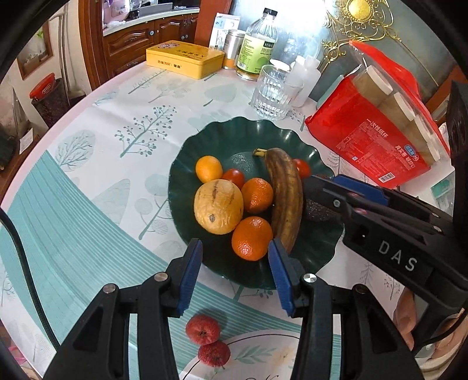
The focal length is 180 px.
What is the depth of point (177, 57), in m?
0.292
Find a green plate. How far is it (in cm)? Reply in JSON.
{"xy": [231, 140], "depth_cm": 25.2}
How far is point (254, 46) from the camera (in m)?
0.286
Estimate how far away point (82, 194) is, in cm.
18.1
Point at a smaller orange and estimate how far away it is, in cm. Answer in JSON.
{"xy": [208, 169], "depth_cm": 20.3}
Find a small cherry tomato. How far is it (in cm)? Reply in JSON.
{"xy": [234, 176], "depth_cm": 21.0}
